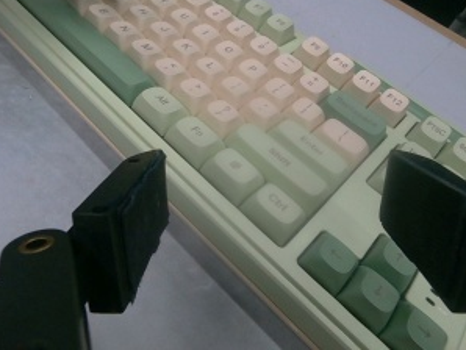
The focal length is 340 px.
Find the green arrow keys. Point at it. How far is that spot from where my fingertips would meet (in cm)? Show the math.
Where the fingertips would meet: at (274, 182), depth ≈ 11.2 cm
Green arrow keys: at (363, 275), depth ≈ 12.5 cm
Forward = object depth − fingertip depth = 12.5 − 11.2 = 1.3 cm
Right of the fingertips ≈ 3.4 cm
Down from the fingertips ≈ 3.5 cm
Total distance = √(forward² + right² + down²) = √(1.3² + 3.4² + 3.5²) = 5.0 cm
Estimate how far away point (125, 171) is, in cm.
8.4
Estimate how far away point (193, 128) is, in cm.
14.9
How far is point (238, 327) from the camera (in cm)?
13.0
